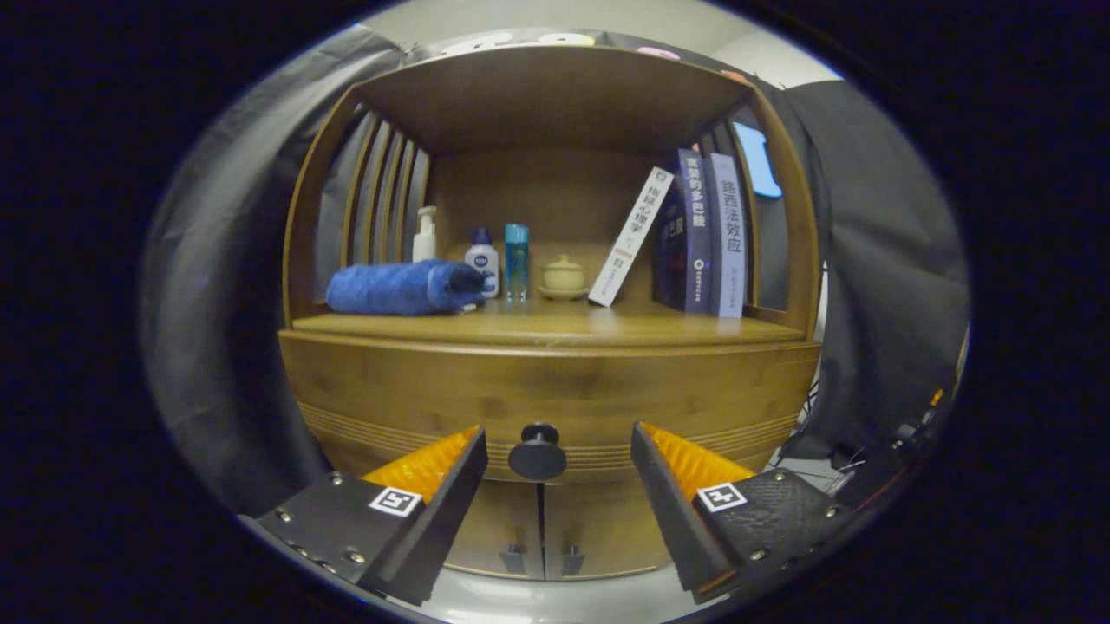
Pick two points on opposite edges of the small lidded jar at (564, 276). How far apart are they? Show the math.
True size ~ 6.7 cm
Edge pixels: (542, 276), (585, 277)
Size in the image = sqrt((585 - 542)**2 + (277 - 276)**2) = 43 px
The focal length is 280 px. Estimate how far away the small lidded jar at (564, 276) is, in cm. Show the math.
Depth = focal length * true size / size in the image = 280 * 6.7 / 43 = 43.6 cm
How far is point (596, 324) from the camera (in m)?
0.251
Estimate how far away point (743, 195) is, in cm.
28.7
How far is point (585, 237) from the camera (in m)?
0.522
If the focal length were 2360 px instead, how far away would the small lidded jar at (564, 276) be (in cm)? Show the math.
Depth = focal length * true size / size in the image = 2360 * 6.7 / 43 = 367.7 cm
